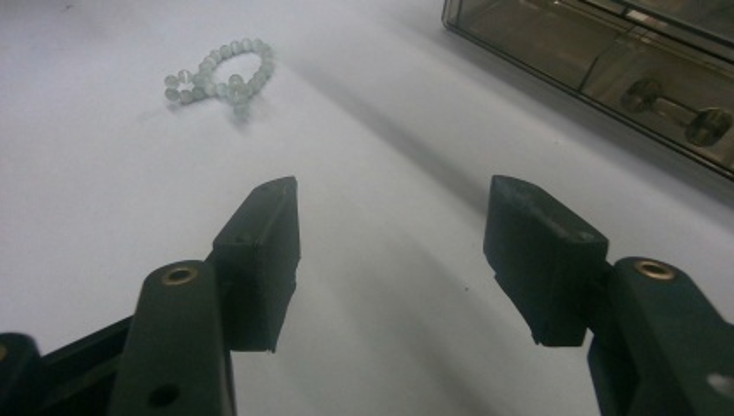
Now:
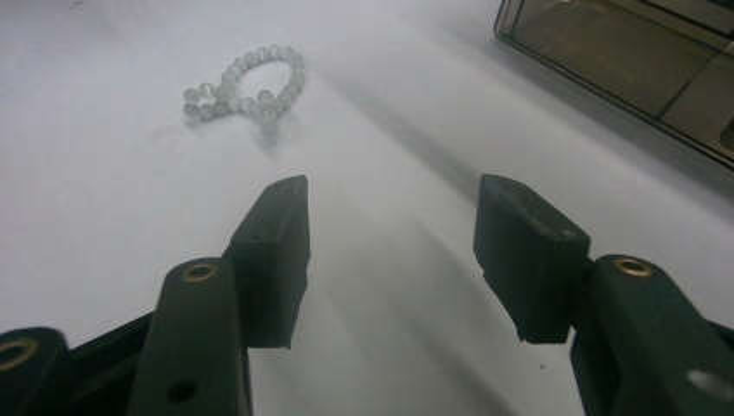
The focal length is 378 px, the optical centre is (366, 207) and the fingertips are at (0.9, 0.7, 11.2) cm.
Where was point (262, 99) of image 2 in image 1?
[233, 82]
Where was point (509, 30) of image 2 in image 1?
[455, 20]
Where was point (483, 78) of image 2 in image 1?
[432, 63]
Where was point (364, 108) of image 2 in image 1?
[325, 90]
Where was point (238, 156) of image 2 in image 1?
[213, 132]
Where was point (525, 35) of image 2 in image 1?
[468, 24]
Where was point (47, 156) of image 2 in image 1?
[44, 138]
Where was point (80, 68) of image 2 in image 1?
[72, 63]
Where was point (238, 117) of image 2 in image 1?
[213, 100]
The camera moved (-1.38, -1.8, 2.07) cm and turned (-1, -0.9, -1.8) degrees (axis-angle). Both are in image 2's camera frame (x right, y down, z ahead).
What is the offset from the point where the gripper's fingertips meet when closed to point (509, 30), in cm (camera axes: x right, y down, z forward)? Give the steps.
Same point in image 1: (455, 20)
Lens distortion: small
With the camera's turn undone = (455, 20) rotated by (1, 0.9, 1.8) degrees = (468, 14)
Shift in x = 468 − 509 = -41 px
Pixels from centre = 468 − 366 = 102 px
Depth = (focal length × move right − pixels from centre × move ahead) ÷ shift = (378 × (-1.38) − 102 × 2.07) ÷ (-41) = (-521.64 − 211.14) ÷ (-41) = -732.78 ÷ (-41) = 17.9 cm
Right of the camera ≈ 6.9 cm
Down from the camera ≈ -8.5 cm
From the fingertips = (right, down, depth) − fingertips = (6.9, -8.5, 17.9) − (0.9, 0.7, 11.2) = (6.0, -9.2, 6.7) cm
Between the fingers? no
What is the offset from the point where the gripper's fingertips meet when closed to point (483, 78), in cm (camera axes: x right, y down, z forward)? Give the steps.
Same point in image 1: (432, 63)
Lens distortion: small
With the camera's turn undone = (432, 63) rotated by (1, 0.9, 1.8) degrees = (443, 57)
Shift in x = 443 − 483 = -40 px
Pixels from centre = 443 − 366 = 77 px
Depth = (focal length × move right − pixels from centre × move ahead) ÷ shift = (378 × (-1.38) − 77 × 2.07) ÷ (-40) = (-521.64 − 159.39) ÷ (-40) = -681.03 ÷ (-40) = 17.0 cm
Right of the camera = (x − centre x) × depth ÷ focal length = (483 − 366) × 17.0 ÷ 378 = 5.3 cm
Down from the camera = (y − centre y) × depth ÷ focal length = (78 − 207) × 17.0 ÷ 378 = -5.8 cm
From the fingertips = (right, down, depth) − fingertips = (5.3, -5.8, 17.0) − (0.9, 0.7, 11.2) = (4.4, -6.5, 5.8) cm
Between the fingers? no
